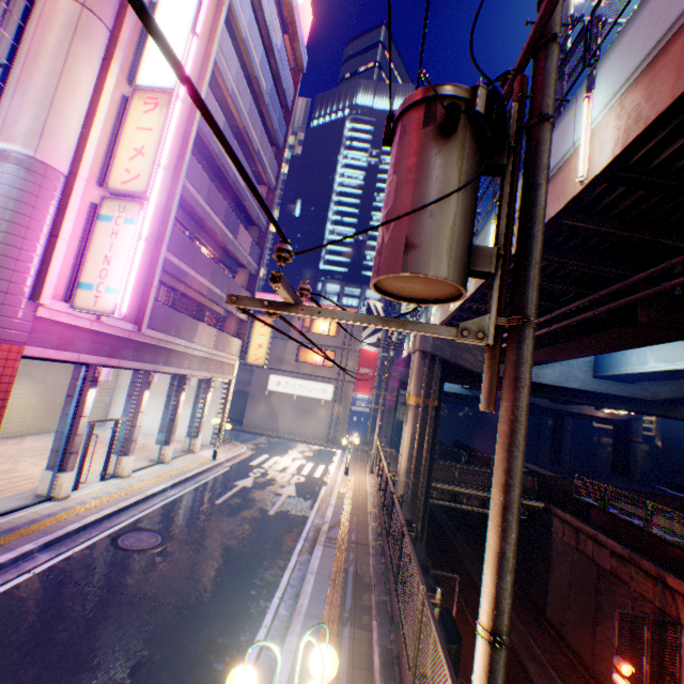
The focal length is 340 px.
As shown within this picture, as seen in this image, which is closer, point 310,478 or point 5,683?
point 5,683

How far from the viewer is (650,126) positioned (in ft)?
16.9

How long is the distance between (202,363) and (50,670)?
13.8 metres

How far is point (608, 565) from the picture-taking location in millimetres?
15273

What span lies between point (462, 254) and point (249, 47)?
21.4 meters

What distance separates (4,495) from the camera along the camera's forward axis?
1022 centimetres

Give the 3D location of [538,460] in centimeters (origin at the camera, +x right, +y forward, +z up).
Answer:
(4333, 7556, -2609)

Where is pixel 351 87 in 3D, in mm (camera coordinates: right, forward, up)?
(1831, 68938, 51380)

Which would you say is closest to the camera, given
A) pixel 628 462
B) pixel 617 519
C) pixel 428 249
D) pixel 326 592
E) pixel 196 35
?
pixel 428 249

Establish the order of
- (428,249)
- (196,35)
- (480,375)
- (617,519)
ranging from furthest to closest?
(480,375) > (617,519) > (196,35) > (428,249)

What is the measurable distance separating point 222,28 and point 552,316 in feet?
59.6

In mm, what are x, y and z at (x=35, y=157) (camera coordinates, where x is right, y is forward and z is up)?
(-7554, 8438, 4548)

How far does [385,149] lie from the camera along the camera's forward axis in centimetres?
6631

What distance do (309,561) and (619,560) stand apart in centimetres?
1418

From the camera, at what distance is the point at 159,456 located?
1617 cm

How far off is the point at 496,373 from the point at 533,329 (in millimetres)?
452

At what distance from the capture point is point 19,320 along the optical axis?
8.40 meters

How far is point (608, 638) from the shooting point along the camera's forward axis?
14.7m

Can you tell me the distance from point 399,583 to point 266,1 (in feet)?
87.0

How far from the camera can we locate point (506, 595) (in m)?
2.42

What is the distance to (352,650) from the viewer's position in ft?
20.9

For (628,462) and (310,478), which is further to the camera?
(628,462)
